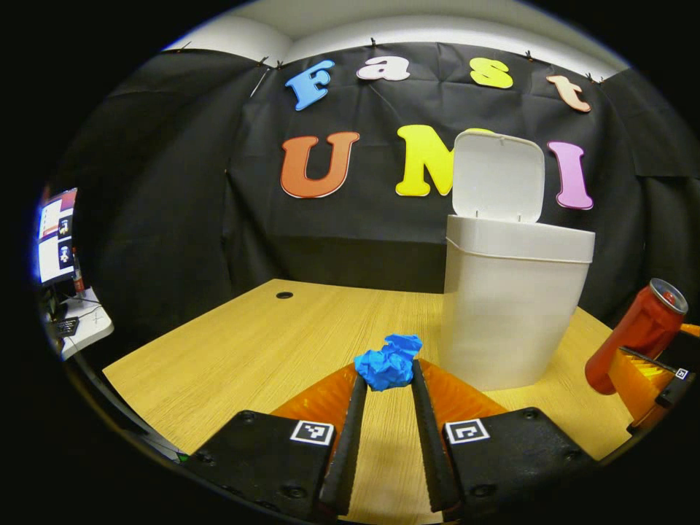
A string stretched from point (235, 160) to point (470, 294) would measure 94.3 cm.
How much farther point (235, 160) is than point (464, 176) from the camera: 41.9 cm.
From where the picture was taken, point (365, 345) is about 40.2 cm away.
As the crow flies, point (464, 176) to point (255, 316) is 55.4 cm.
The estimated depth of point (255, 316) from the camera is 51.6 cm.
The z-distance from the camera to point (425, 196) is 66.7 cm.
